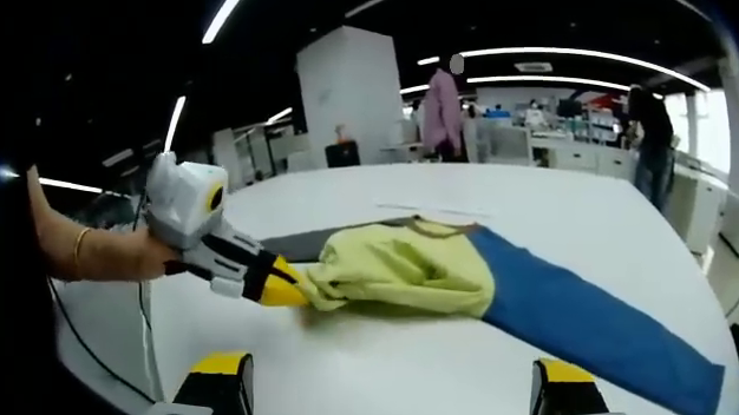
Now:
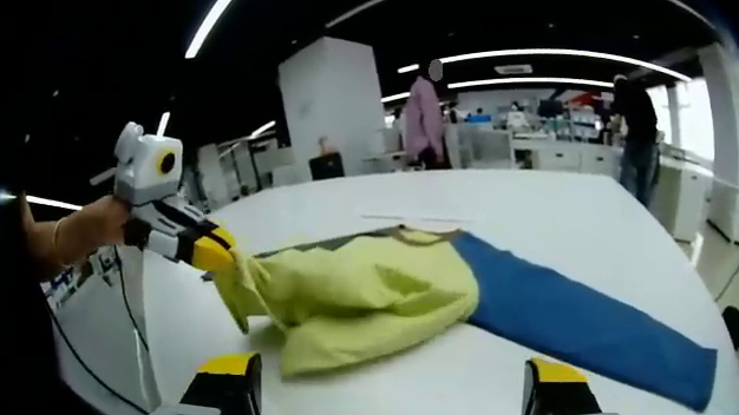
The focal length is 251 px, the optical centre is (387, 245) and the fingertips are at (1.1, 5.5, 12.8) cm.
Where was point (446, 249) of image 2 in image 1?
[462, 242]
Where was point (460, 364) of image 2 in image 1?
[472, 362]
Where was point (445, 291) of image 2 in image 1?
[461, 286]
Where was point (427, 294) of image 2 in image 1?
[443, 287]
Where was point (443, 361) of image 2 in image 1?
[454, 357]
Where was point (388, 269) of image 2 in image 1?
[404, 260]
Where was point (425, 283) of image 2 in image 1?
[441, 276]
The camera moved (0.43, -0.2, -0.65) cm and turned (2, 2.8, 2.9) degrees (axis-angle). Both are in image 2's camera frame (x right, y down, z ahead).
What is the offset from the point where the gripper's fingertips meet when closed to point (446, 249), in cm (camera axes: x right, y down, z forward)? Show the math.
Same point in image 1: (462, 242)
Lens distortion: small
Corrected for the turn = (462, 242) rotated by (-2, -2.8, -2.9) degrees = (449, 247)
Parallax in x = 449 - 446 = 3 px, too small to triangulate
Depth ≈ 37.2 cm
Right of the camera ≈ 9.0 cm
Down from the camera ≈ 0.6 cm
From the fingertips = (right, down, depth) - fingertips = (9.0, 0.6, 37.2) - (1.1, 5.5, 12.8) = (7.9, -4.9, 24.4) cm
Would the fingertips close on that exact spot? no
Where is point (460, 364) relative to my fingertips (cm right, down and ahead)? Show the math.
Same point in image 1: (472, 362)
Lens distortion: too large to triangulate
Depth ≈ 18.9 cm
Right of the camera ≈ 6.2 cm
Down from the camera ≈ 10.2 cm
From the fingertips = (right, down, depth) - fingertips = (6.2, 10.2, 18.9) - (1.1, 5.5, 12.8) = (5.1, 4.7, 6.1) cm
Would the fingertips close on that exact spot? no
